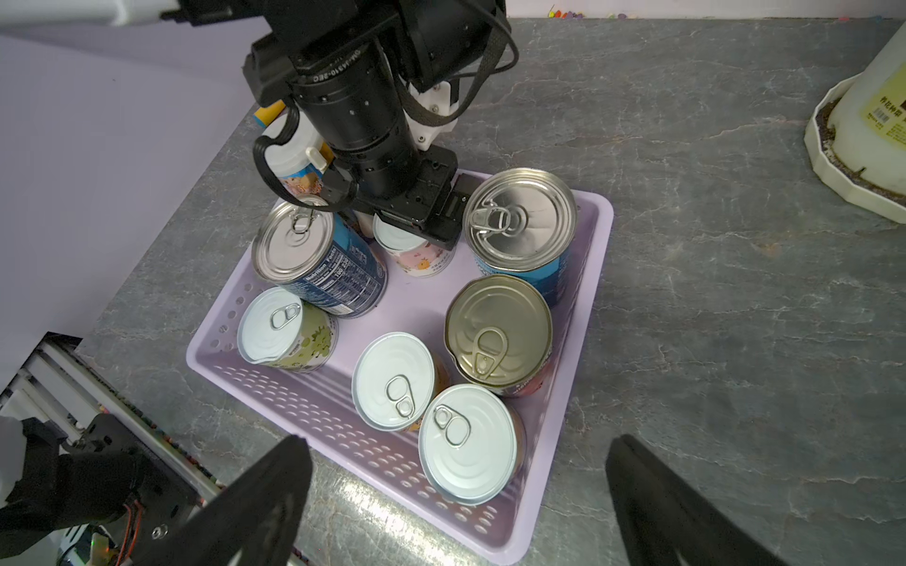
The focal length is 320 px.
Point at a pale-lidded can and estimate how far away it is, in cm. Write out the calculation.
Position in the image: (498, 328)
Opposite edges: (444, 334), (552, 336)
Size in the image = sqrt((552 - 444)^2 + (336 - 334)^2) = 108 px
Actual size ≈ 7.3 cm
Distance = focal length * actual size / size in the image = 320 * 7.3 / 108 = 21.6 cm
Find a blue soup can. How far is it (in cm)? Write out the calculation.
Position in the image: (309, 254)
Opposite edges: (302, 298), (342, 220)
Size in the image = sqrt((342 - 302)^2 + (298 - 220)^2) = 88 px
Actual size ≈ 7.7 cm
Distance = focal length * actual size / size in the image = 320 * 7.7 / 88 = 28.0 cm
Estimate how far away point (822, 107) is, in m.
0.319
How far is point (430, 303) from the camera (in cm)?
35.2
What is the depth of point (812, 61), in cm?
35.7
